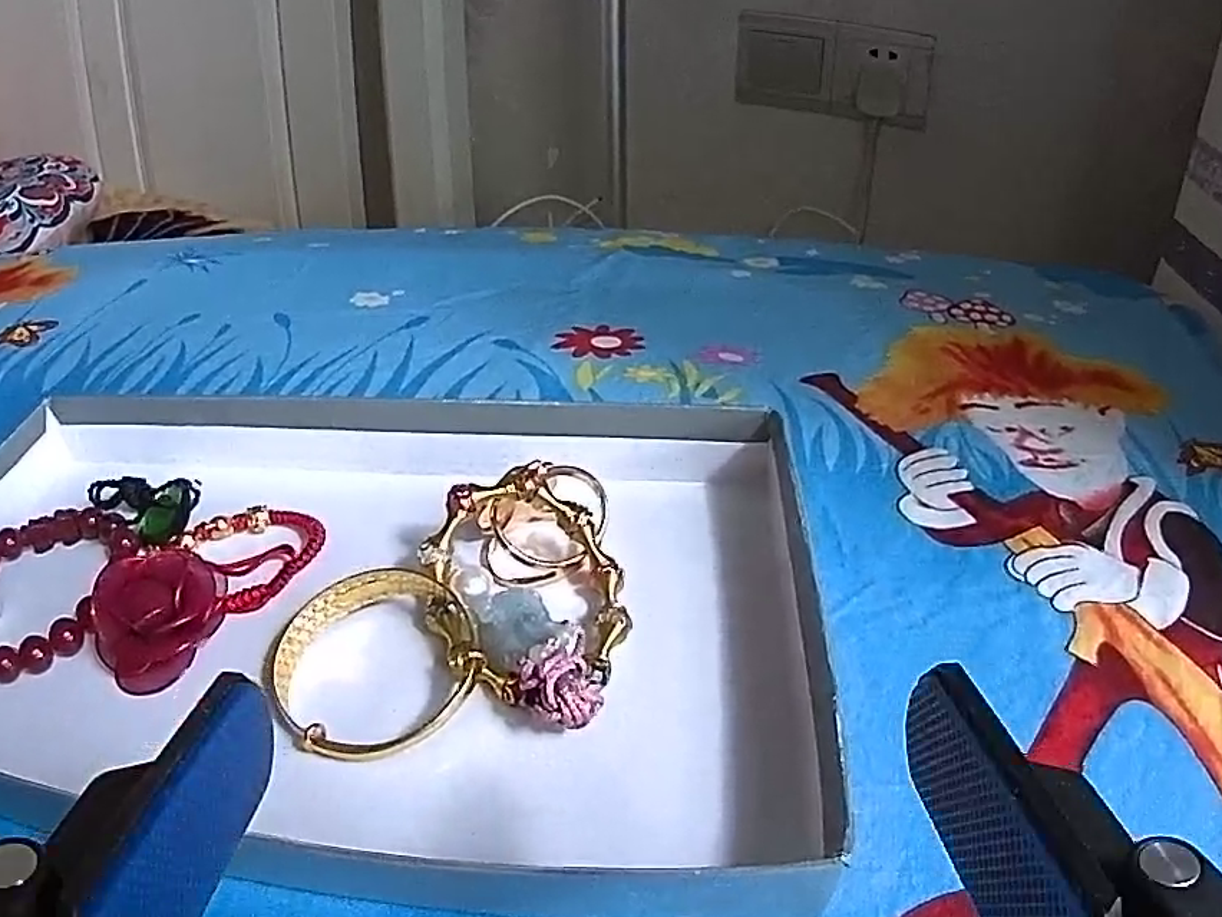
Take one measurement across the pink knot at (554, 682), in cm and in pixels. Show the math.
Actual span ≈ 2.3 cm
Endpoints: (536, 647), (578, 728)
Span in pixels = sqrt((578 - 536)^2 + (728 - 647)^2) = 91 px
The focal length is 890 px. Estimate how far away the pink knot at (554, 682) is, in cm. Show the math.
Distance from the camera = focal length * actual span / span in pixels = 890 * 2.3 / 91 = 22.5 cm
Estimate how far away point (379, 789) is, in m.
0.21
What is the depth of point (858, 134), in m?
0.74
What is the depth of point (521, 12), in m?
0.77
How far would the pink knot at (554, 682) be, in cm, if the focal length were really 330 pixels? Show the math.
Distance from the camera = focal length * actual span / span in pixels = 330 * 2.3 / 91 = 8.3 cm
